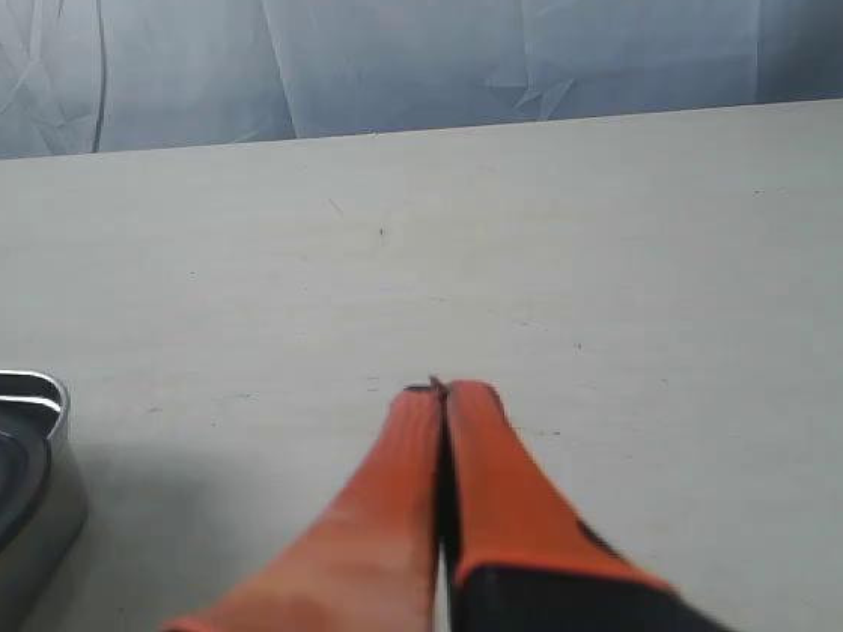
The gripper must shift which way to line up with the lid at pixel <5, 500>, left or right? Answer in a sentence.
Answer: In the photo, the lid at pixel <5, 500> is found to the left of the gripper.
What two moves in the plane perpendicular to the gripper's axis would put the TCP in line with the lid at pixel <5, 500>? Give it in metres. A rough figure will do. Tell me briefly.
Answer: It's 0.17 m to the left and 0.12 m down.
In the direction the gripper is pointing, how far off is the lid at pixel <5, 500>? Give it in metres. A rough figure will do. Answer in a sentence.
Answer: Along the tool axis, the lid at pixel <5, 500> sits beyond the tool tip by 0.13 m.
